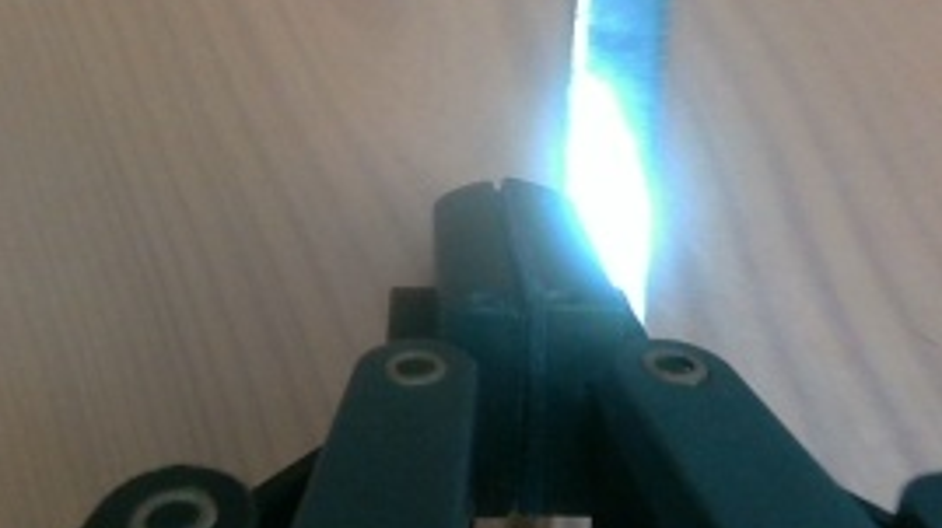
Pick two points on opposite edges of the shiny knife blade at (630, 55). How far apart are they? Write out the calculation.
Real span ≈ 1.7 cm
Edge pixels: (571, 51), (665, 58)
Apparent span = √((665 - 571)² + (58 - 51)²) = 94 px
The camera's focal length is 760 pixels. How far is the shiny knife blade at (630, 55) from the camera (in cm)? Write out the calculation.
Distance = focal length × real span / apparent span = 760 × 1.7 / 94 = 13.7 cm
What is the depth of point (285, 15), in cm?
14.2
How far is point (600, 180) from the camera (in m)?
0.131
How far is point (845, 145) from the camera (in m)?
0.130
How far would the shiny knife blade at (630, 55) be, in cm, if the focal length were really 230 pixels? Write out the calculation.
Distance = focal length × real span / apparent span = 230 × 1.7 / 94 = 4.2 cm
